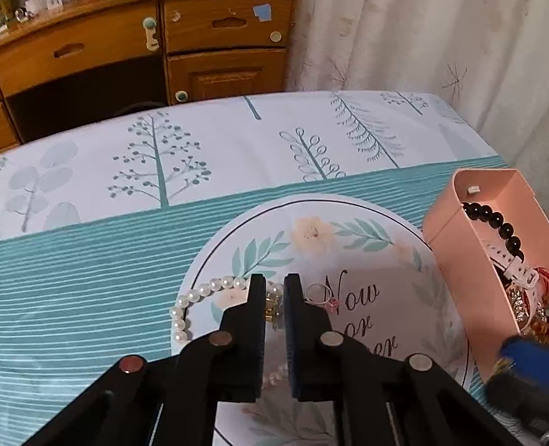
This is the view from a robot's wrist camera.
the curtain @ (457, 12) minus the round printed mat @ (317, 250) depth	101 millimetres
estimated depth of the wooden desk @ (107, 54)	527 millimetres
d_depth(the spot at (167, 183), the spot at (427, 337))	49 millimetres
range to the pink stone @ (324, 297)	171 millimetres
